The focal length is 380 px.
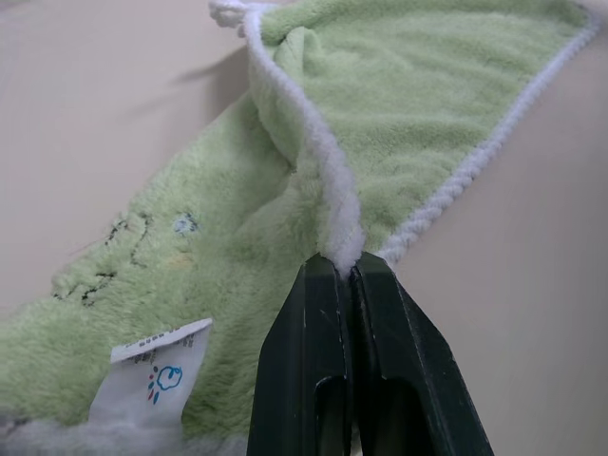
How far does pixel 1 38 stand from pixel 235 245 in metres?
0.359

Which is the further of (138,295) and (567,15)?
(567,15)

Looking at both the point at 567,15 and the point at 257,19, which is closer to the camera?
the point at 257,19

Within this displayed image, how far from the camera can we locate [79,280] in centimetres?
12.9

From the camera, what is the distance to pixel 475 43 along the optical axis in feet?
0.870

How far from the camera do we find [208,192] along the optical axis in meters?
0.162

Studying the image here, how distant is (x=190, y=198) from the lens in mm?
159

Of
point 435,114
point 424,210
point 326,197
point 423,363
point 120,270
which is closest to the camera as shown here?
point 423,363

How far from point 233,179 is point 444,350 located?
126 millimetres

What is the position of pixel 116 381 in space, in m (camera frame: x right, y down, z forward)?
(-0.050, 0.041, 0.099)

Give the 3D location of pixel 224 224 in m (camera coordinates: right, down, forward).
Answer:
(-0.031, -0.001, 0.147)

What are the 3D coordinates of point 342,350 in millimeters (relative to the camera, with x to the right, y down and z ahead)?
(6, 20, 62)

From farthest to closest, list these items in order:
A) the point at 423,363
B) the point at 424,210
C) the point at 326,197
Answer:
1. the point at 424,210
2. the point at 326,197
3. the point at 423,363

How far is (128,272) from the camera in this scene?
0.130m

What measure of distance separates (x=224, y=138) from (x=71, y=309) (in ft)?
0.354

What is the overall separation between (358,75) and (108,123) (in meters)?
0.159

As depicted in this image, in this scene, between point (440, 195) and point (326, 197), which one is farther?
point (440, 195)

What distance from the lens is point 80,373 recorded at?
4.12 inches

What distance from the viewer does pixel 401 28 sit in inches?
11.02

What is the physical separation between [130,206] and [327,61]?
6.36 inches

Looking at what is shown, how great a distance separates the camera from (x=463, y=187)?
0.579 ft

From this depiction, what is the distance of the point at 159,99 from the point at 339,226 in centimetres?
20.4

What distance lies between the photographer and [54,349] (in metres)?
0.109
